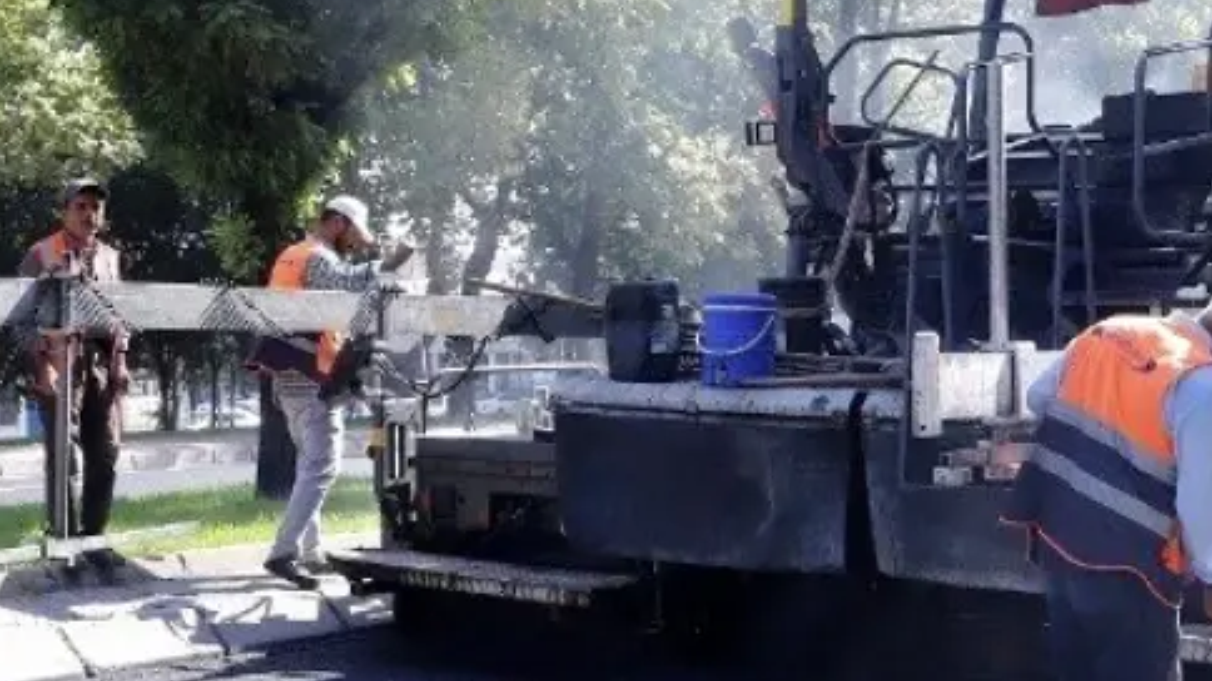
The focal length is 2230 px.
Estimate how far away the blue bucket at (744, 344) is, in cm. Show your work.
Edges: (739, 291), (739, 386)
True span ≈ 29.2 cm
Apparent span = 386 - 291 = 95 px
Distance from the camera = focal length · true span / apparent span = 2230 · 29.2 / 95 = 685.4 cm
